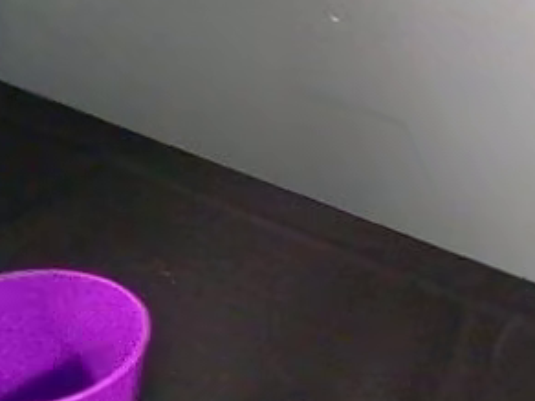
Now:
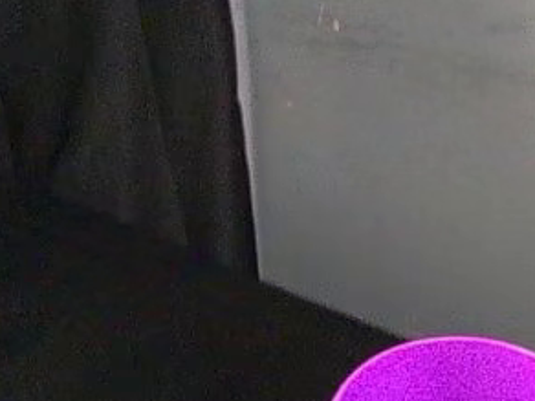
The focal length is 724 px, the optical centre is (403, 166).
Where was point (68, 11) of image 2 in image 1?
out of view
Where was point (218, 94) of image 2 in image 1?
out of view
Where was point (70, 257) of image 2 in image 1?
out of view
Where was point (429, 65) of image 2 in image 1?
out of view
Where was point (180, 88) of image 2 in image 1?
out of view
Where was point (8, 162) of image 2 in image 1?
out of view
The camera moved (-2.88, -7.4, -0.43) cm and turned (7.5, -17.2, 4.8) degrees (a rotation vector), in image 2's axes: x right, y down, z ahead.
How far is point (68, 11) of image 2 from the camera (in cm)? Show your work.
Match in image 1: out of view, so can't triangulate
Estimated depth ≈ 85.4 cm
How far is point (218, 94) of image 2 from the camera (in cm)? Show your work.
Match in image 1: out of view, so can't triangulate
Estimated depth ≈ 95.6 cm
